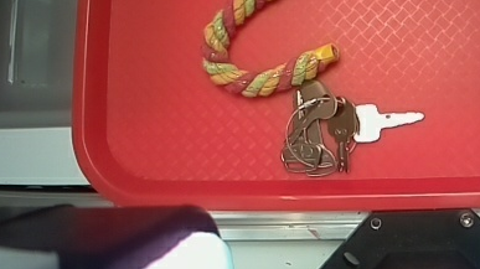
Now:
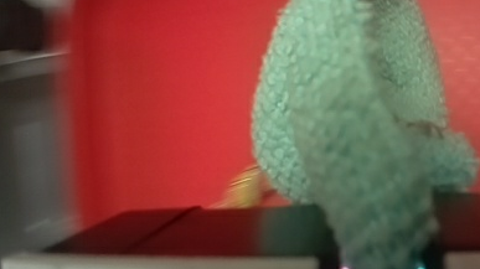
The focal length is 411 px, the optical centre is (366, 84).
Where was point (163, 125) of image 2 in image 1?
out of view
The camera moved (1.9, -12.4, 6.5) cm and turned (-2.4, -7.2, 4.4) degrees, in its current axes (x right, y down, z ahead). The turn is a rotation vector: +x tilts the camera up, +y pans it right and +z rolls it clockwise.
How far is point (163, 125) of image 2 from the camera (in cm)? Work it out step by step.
In image 1: out of view, so can't triangulate
Estimated depth ≈ 24.6 cm
